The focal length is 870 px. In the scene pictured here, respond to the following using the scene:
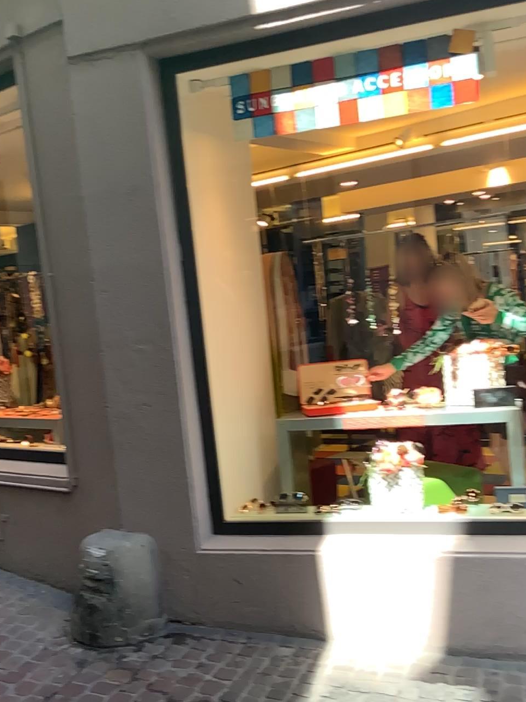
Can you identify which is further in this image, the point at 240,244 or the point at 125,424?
the point at 240,244

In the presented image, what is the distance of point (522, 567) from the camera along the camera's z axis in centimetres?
357

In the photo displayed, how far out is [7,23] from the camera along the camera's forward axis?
4.20 metres

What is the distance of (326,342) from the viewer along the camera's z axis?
485 cm

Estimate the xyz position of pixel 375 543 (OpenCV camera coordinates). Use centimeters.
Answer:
(49, 83, 377)

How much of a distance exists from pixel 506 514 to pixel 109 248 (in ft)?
6.92

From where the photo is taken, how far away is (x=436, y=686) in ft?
11.2

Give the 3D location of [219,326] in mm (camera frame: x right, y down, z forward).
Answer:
(-215, -123, 4326)

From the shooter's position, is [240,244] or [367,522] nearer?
[367,522]

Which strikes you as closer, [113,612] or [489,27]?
[489,27]

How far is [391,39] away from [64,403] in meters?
2.27

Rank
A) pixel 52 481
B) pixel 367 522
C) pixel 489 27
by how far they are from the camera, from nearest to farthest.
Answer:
1. pixel 489 27
2. pixel 367 522
3. pixel 52 481

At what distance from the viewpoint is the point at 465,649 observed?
367cm

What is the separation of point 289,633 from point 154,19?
2774 mm

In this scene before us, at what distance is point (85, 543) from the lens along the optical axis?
13.1ft

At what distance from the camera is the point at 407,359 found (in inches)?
181

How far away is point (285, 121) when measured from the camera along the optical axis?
3828 millimetres

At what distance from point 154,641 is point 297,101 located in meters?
2.47

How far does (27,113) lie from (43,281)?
809mm

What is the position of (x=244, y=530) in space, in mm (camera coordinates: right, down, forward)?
(-86, 830, 4007)

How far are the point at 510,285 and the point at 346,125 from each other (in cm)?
127

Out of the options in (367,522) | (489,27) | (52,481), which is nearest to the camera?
(489,27)

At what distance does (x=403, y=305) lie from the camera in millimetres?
4580
